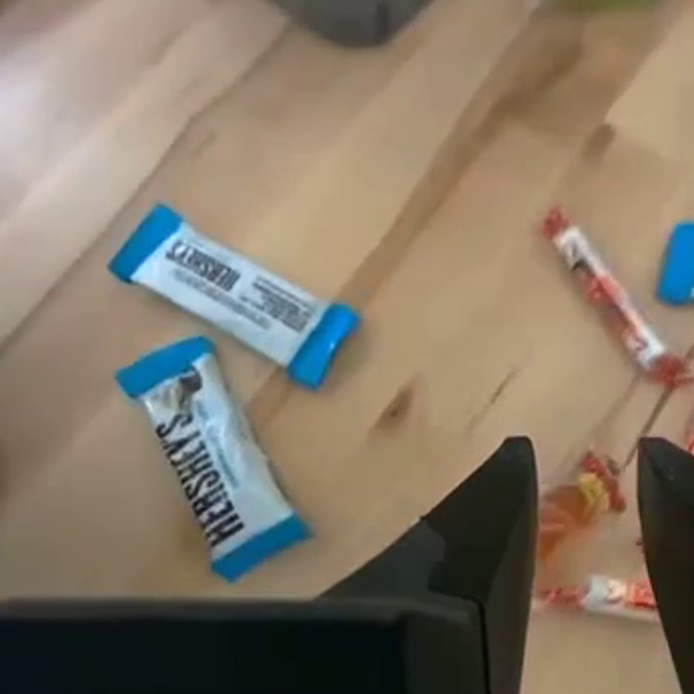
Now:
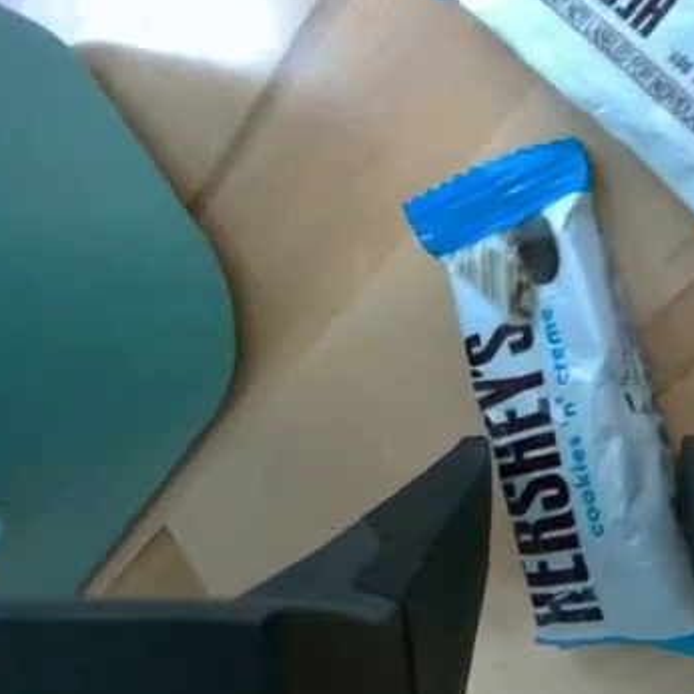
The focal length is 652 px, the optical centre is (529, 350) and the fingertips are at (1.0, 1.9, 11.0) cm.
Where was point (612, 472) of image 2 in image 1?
[238, 459]
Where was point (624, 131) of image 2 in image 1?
[225, 324]
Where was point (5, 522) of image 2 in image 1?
out of view
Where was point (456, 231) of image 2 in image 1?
[147, 382]
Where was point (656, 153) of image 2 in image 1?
[241, 330]
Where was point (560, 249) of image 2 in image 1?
[202, 377]
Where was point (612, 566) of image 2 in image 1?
[245, 498]
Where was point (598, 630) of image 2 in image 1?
[243, 535]
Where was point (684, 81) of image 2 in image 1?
[246, 304]
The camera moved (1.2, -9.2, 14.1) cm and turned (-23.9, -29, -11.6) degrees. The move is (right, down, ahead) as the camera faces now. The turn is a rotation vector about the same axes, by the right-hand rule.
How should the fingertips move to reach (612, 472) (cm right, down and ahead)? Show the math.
Match in image 1: (238, 459)
Lens distortion: small
With the camera's turn undone = (238, 459) rotated by (23.9, 29, 11.6) degrees = (598, 156)
Parallax in y = 156 - 472 = -316 px
Pixels from centre = 156 - 350 = -194 px
Depth = (focal length · move down - pixels from centre · move ahead) / parallax = (652 · (-9.2) - (-194) · 14.1) / (-316) = (-5998.4 - (-2735.4)) / (-316) = -3263 / (-316) = 10.3 cm
Right of the camera = (x - centre x) · depth / focal length = (612 - 529) · 10.3 / 652 = 1.3 cm
Down from the camera = (y - centre y) · depth / focal length = (472 - 350) · 10.3 / 652 = 1.9 cm
From the fingertips = (right, down, depth) - fingertips = (1.3, 1.9, 10.3) - (1.0, 1.9, 11.0) = (0.3, 0.0, -0.7) cm
Between the fingers? yes
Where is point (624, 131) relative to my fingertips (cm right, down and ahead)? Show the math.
Match in image 1: (225, 324)
Lens distortion: small
With the camera's turn undone = (225, 324) rotated by (23.9, 29, 11.6) degrees = (604, 12)
Parallax in y = 12 - 131 = -119 px
Pixels from centre = 12 - 350 = -338 px
Depth = (focal length · move down - pixels from centre · move ahead) / parallax = (652 · (-9.2) - (-338) · 14.1) / (-119) = (-5998.4 - (-4765.8)) / (-119) = -1232.6 / (-119) = 10.4 cm
Right of the camera = (x - centre x) · depth / focal length = (624 - 529) · 10.4 / 652 = 1.5 cm
Down from the camera = (y - centre y) · depth / focal length = (131 - 350) · 10.4 / 652 = -3.5 cm
From the fingertips = (right, down, depth) - fingertips = (1.5, -3.5, 10.4) - (1.0, 1.9, 11.0) = (0.5, -5.4, -0.6) cm
Between the fingers? no
